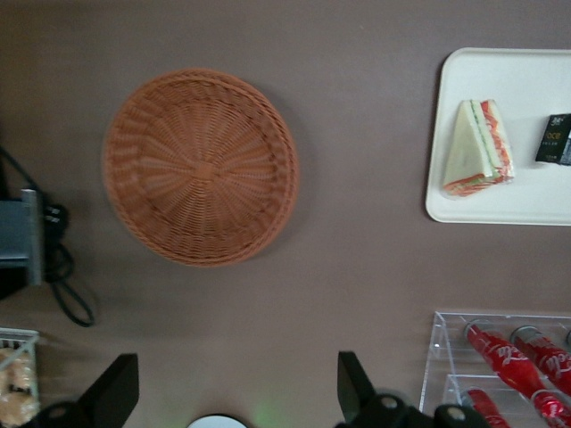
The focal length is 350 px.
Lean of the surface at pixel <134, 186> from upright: 48 degrees
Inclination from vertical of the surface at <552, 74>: 90 degrees
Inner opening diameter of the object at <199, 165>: 27.2 cm
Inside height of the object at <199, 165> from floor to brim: 4.0 cm
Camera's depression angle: 77 degrees
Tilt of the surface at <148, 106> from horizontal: 47 degrees
